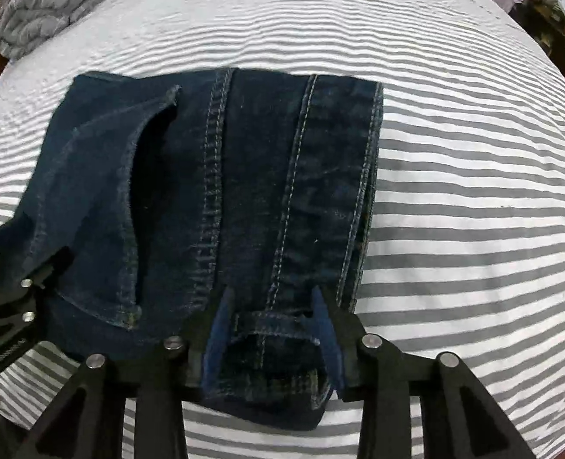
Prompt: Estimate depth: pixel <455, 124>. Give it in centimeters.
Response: I'd say 18.8 cm.

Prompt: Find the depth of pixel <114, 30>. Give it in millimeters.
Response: 336 mm or so.

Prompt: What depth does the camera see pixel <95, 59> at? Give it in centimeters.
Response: That's 29.3 cm.

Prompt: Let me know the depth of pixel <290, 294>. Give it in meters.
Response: I'd say 0.132 m.

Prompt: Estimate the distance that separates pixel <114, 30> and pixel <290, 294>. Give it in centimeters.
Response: Approximately 57.9 cm.

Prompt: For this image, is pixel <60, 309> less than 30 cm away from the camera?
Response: yep

